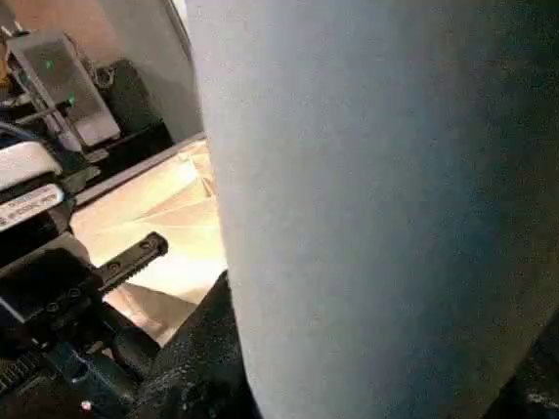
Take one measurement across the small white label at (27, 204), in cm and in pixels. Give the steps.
Actual size ≈ 1.1 cm
Opposite edges: (23, 194), (33, 216)
Size in pixels = sqrt((33 - 23)^2 + (216 - 194)^2) = 24 px
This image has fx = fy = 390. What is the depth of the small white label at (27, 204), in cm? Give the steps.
Depth = focal length * actual size / size in pixels = 390 * 1.1 / 24 = 17.9 cm
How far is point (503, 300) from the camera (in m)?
0.05
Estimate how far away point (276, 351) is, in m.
0.06
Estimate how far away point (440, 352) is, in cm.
5.4
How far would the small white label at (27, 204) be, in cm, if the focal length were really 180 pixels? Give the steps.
Depth = focal length * actual size / size in pixels = 180 * 1.1 / 24 = 8.3 cm
